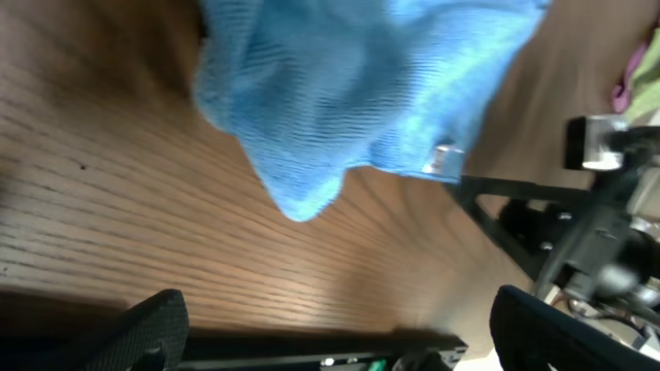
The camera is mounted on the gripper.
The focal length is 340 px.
Prompt: Figure out the distance from the fingertips to the cloth seen at (347, 83).
Response: Around 9.3 centimetres, I'd say.

